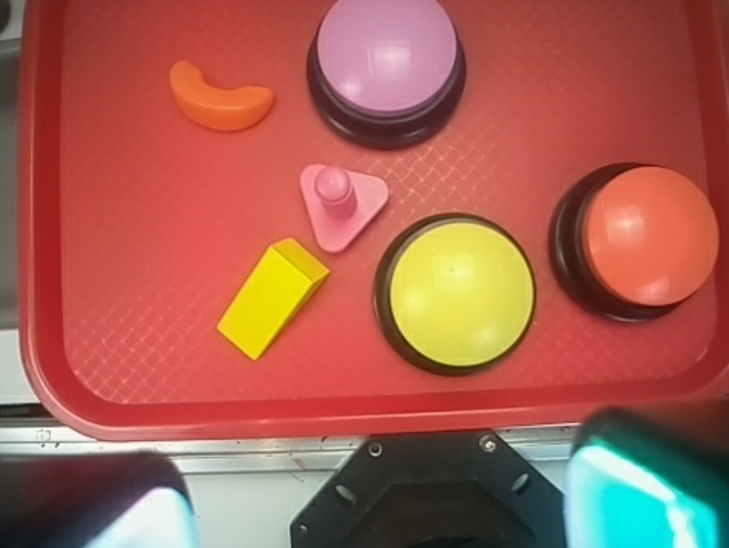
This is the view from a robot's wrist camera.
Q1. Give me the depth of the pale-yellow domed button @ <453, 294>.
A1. 0.242 meters from the camera.

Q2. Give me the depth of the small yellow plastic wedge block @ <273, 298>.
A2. 0.264 meters from the camera.

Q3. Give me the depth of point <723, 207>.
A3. 0.275 meters from the camera.

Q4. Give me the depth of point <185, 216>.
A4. 0.287 meters from the camera.

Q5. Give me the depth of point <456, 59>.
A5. 0.261 meters from the camera.

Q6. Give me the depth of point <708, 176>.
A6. 0.283 meters from the camera.

